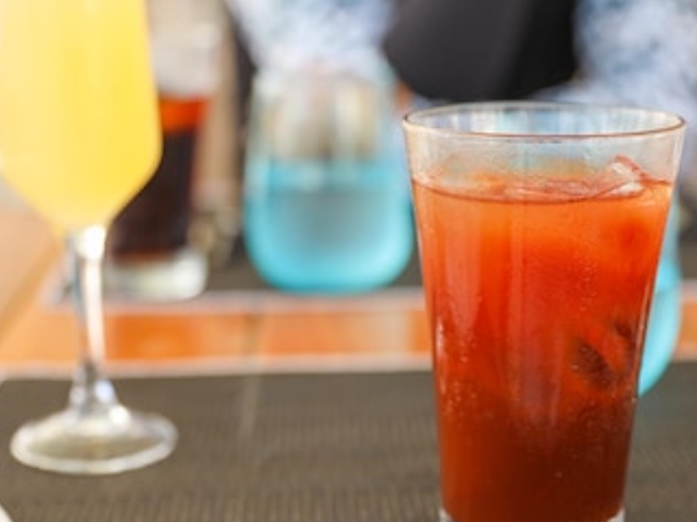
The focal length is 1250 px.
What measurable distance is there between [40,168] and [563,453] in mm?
373

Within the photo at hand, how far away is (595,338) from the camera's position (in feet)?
1.72

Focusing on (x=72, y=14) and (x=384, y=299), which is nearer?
(x=72, y=14)

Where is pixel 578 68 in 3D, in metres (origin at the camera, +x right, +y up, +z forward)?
(0.31, 0.26, 1.70)

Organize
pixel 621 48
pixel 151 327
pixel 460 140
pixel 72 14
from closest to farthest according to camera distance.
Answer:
pixel 460 140
pixel 72 14
pixel 151 327
pixel 621 48

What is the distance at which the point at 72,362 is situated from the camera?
860mm

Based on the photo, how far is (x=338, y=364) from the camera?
0.85m

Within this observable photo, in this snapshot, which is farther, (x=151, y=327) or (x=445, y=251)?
(x=151, y=327)

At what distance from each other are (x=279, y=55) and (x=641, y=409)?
2.82ft

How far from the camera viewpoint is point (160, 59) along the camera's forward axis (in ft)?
3.31

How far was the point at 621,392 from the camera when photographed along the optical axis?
541 mm

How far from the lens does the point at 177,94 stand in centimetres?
104

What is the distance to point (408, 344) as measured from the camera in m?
0.90

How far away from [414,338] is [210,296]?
0.20 m

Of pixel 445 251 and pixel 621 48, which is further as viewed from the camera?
pixel 621 48

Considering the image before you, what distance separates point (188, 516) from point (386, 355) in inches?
11.4

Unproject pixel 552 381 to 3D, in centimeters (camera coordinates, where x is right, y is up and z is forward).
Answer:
(9, -5, 52)

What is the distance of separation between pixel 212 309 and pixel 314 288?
94 mm

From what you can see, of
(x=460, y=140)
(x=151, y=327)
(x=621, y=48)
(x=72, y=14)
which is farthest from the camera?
(x=621, y=48)

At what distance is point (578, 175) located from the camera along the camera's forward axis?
50 centimetres

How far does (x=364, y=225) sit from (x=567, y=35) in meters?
0.75

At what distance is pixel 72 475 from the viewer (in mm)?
662

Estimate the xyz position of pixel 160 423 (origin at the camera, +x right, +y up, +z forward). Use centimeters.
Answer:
(-11, -10, 74)
